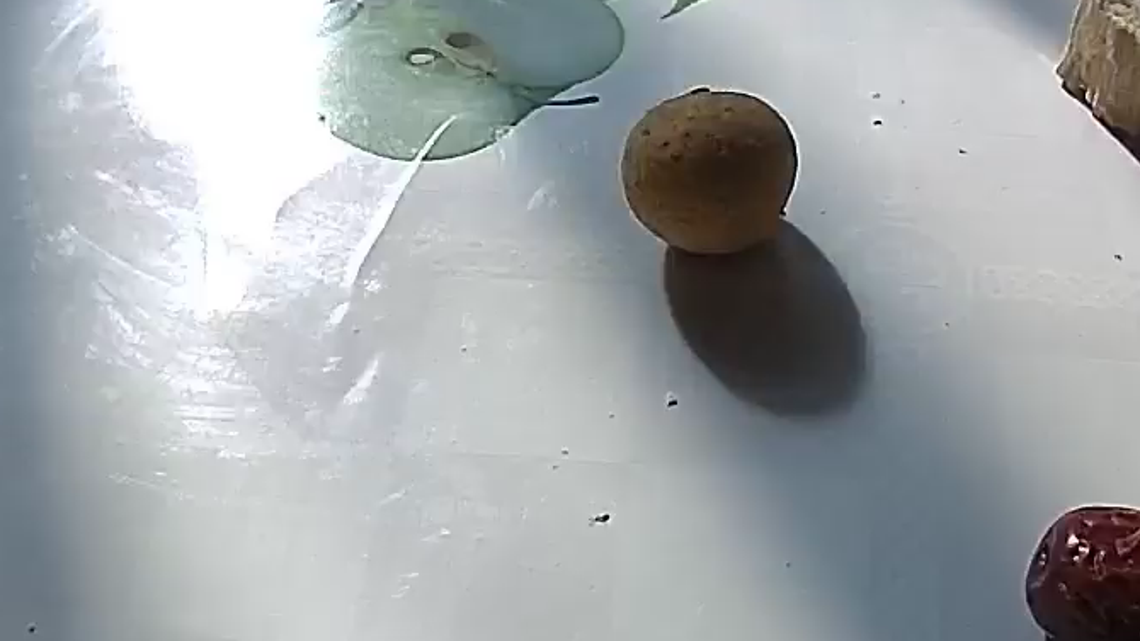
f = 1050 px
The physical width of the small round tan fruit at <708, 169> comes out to 0.9 inches.
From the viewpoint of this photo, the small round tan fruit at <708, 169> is 5.3 inches away.
